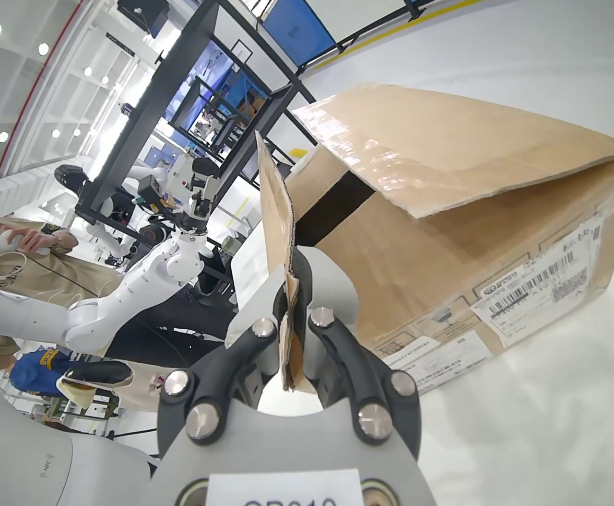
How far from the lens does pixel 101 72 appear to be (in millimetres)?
3602

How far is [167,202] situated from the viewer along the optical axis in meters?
0.49

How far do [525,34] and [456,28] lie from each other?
0.65 m

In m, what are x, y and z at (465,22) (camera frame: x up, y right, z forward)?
(1.690, 1.198, 1.436)

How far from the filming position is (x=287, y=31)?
308.5 cm

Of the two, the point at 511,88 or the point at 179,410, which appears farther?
the point at 511,88

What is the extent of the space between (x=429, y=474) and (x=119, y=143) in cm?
99.1

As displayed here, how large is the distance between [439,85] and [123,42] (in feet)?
15.35

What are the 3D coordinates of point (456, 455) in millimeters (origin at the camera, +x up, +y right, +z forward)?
(-184, 146, 203)

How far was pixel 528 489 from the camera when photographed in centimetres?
15.5

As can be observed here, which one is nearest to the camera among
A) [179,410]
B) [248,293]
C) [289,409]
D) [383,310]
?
[179,410]

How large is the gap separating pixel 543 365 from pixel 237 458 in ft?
0.87

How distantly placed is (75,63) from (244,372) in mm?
5887

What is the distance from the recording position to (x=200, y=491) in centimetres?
4.7

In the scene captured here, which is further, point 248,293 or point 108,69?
point 108,69

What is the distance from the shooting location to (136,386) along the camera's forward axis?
3.510ft

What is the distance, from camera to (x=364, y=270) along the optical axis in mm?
170

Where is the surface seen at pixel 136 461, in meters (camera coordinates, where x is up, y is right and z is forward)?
(-0.396, -0.315, 0.429)

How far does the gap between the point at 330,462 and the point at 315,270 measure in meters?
0.06

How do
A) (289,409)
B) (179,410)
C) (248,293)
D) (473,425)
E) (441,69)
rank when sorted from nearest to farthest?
1. (179,410)
2. (473,425)
3. (289,409)
4. (248,293)
5. (441,69)

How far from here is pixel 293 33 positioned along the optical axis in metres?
3.07

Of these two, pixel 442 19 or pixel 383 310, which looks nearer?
pixel 383 310

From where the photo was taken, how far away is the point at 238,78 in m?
2.78
